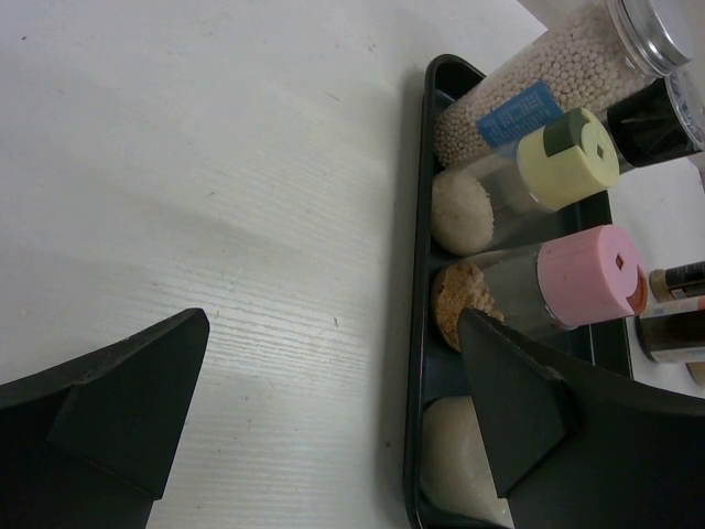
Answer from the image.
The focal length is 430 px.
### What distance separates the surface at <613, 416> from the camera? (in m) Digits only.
0.06

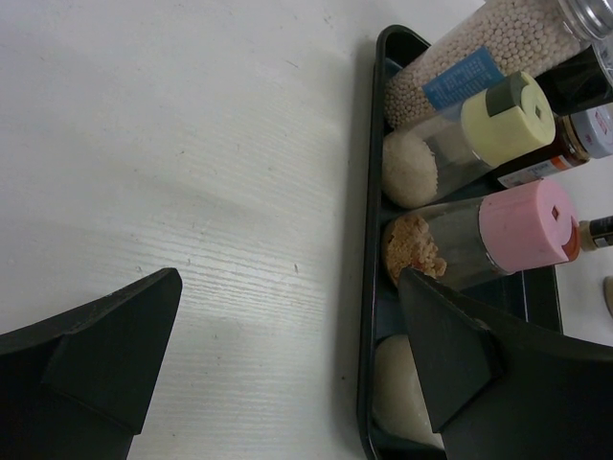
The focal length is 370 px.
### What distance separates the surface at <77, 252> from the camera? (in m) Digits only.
0.17

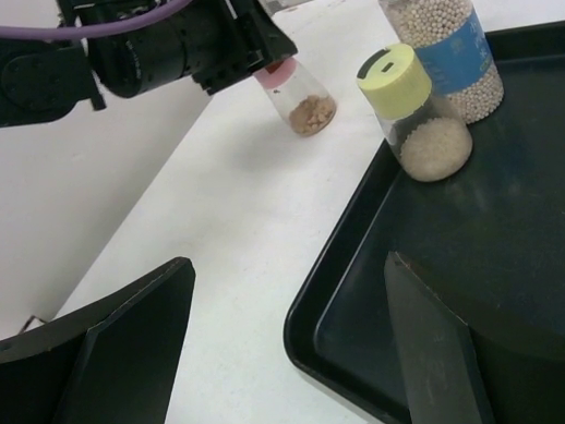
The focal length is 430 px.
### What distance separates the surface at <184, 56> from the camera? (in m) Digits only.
0.35

